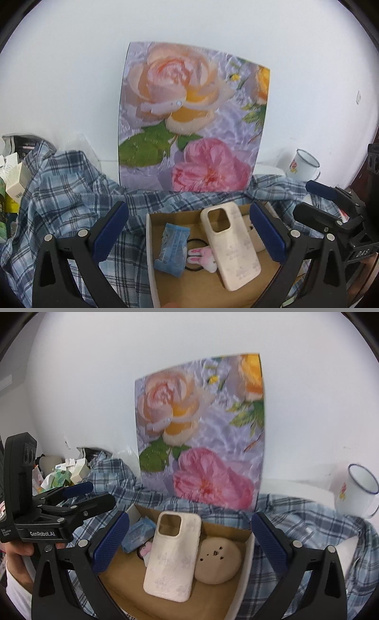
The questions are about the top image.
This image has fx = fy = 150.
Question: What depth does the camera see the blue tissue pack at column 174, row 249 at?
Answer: 170 mm

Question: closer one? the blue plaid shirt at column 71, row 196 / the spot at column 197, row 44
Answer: the blue plaid shirt at column 71, row 196

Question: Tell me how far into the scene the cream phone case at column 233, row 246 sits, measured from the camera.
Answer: 186 mm

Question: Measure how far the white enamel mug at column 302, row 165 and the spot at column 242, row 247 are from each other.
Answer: 350 mm

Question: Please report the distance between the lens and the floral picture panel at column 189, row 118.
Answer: 257 mm

